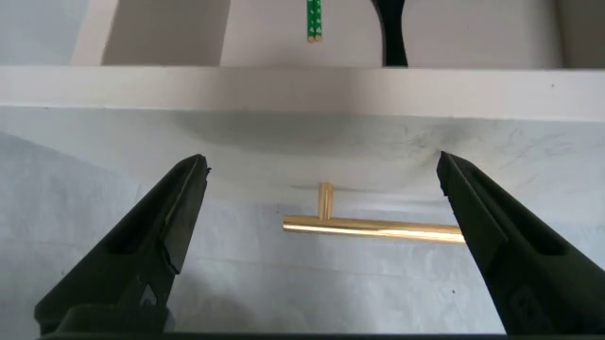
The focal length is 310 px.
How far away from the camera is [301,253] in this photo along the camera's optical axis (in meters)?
0.582

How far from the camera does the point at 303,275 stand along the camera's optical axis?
1.887ft

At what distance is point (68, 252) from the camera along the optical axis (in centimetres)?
63.1

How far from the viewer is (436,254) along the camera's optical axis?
563mm

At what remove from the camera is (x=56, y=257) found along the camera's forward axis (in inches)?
24.93

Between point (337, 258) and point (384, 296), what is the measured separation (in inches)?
4.20

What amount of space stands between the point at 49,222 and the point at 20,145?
213 millimetres

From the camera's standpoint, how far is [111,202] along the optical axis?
0.644 m

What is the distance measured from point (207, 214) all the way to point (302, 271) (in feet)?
0.704

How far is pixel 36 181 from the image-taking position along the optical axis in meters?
0.681

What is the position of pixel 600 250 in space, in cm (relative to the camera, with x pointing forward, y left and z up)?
(53.6, -52.3, -14.3)

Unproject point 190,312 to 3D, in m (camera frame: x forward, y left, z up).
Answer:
(0.591, 0.213, -0.276)

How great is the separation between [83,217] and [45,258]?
4.39 inches

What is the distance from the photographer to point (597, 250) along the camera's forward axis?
53.6cm

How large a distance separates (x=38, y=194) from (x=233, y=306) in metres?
0.504

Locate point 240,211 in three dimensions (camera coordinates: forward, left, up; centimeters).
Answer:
(60.0, 11.7, -8.1)

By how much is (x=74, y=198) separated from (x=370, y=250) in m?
0.627

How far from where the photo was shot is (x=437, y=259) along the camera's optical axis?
0.563 metres
